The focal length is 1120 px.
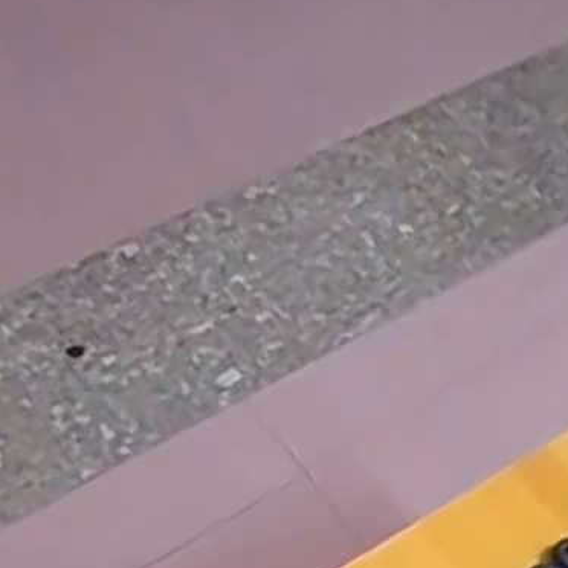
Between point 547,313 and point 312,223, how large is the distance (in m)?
0.273

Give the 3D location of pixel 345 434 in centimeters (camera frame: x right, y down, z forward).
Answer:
(5.7, 13.8, 103.8)

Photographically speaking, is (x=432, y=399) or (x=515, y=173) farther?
(x=515, y=173)

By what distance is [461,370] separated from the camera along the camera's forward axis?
1074mm

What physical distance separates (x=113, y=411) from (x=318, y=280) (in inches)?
10.46

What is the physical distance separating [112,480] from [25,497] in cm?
7.8

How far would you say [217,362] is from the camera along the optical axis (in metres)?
1.098

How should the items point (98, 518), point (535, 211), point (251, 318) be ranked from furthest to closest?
point (535, 211) → point (251, 318) → point (98, 518)

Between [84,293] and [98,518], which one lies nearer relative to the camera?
[98,518]

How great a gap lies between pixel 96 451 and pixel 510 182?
0.571 meters

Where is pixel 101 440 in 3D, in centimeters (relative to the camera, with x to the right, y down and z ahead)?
(-16.9, 14.5, 103.4)

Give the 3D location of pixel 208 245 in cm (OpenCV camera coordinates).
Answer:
(-8.1, -4.2, 120.3)

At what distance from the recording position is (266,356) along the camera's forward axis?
1100 millimetres

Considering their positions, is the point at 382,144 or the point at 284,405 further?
the point at 382,144

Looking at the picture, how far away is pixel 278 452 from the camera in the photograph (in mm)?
1026

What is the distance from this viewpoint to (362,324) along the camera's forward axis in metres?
1.138

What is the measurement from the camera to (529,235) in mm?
1240

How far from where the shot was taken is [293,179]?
1289mm

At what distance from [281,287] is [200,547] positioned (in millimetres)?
307

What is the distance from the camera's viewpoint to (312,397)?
1071 mm

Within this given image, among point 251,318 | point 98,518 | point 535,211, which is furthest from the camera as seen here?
point 535,211

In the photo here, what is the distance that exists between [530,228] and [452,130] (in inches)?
6.59

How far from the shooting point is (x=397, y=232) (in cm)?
123.6
